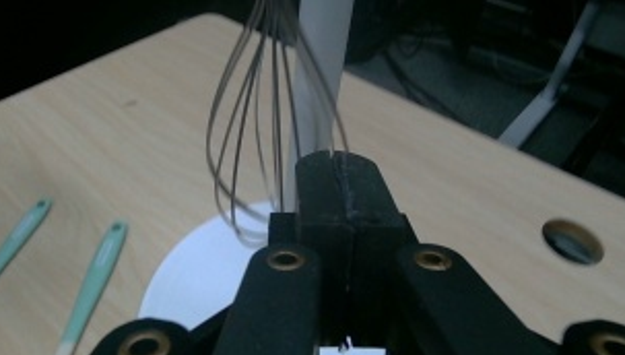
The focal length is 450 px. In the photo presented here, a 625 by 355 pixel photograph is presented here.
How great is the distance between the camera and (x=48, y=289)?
1.076 ft

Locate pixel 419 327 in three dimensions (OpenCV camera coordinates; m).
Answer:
(0.015, 0.021, 0.065)

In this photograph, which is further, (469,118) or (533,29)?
(533,29)

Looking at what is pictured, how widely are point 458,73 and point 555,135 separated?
42.4 cm

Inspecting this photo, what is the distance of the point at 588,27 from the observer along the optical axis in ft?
4.577

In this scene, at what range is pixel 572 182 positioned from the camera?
451 millimetres

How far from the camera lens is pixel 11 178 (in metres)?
0.403

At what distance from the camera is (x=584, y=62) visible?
176.5 centimetres

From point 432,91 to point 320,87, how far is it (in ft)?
5.112

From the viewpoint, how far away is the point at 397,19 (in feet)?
6.183

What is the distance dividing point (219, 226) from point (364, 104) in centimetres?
24.0

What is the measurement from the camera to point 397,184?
43.2cm

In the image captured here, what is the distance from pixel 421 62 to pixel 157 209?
1.580 meters

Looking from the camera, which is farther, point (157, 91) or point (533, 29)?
point (533, 29)

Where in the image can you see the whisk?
(269, 108)

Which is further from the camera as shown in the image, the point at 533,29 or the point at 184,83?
the point at 533,29

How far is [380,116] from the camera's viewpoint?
1.659ft

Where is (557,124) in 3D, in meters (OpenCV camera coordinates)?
(0.832, -0.180, 1.549)
